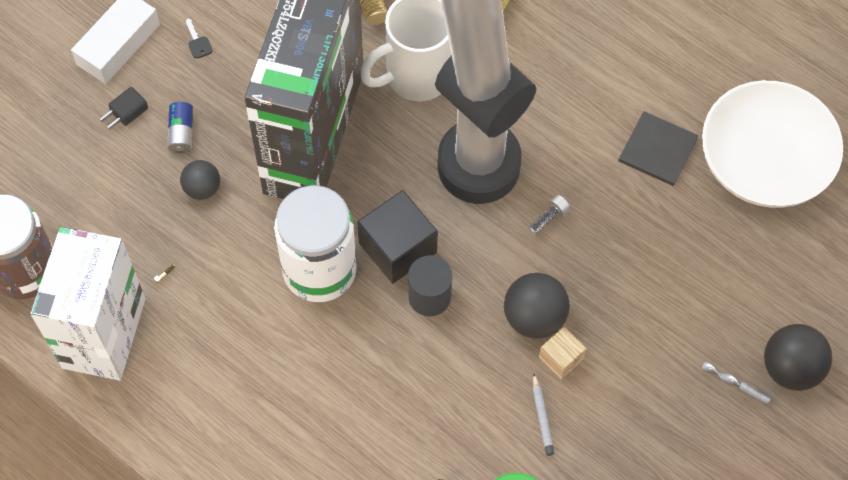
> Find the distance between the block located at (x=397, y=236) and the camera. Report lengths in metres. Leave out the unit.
1.66
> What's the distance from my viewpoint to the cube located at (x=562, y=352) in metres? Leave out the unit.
1.64
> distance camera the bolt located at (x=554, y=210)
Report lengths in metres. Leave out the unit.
1.72
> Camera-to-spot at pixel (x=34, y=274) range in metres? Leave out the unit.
1.65
